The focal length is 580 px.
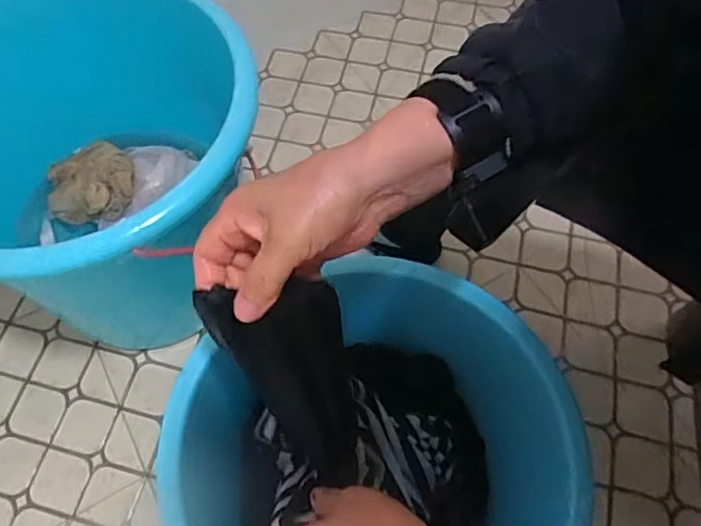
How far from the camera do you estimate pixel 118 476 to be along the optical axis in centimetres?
73.3

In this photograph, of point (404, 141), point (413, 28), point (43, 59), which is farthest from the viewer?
point (413, 28)

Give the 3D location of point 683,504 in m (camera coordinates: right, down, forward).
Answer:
(0.414, 0.300, 0.752)

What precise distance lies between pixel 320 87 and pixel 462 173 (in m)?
0.776

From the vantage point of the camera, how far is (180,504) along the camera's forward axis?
0.449 metres

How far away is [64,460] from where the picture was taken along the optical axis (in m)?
0.741

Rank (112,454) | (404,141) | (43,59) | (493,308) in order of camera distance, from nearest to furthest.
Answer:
(404,141) → (493,308) → (43,59) → (112,454)

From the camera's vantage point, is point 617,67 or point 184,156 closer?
point 617,67

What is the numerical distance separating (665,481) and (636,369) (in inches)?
5.76

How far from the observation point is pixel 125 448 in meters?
0.749

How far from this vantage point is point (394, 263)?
538 millimetres

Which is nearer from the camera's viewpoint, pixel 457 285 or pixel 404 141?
pixel 404 141

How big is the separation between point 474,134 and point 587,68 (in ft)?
0.249

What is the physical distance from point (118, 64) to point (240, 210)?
0.529 meters

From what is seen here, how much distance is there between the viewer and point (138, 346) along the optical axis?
2.611ft

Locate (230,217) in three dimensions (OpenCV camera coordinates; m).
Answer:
(-0.071, -0.027, 0.337)

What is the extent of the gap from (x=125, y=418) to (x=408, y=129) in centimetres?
62.2

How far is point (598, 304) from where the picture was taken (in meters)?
0.880

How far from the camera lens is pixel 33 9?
61.9cm

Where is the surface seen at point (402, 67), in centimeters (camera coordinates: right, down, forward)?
(9.9, -37.5, 110.3)

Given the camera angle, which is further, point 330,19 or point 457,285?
point 330,19

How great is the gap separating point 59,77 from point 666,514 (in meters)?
0.942

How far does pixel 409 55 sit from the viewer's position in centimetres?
111.7
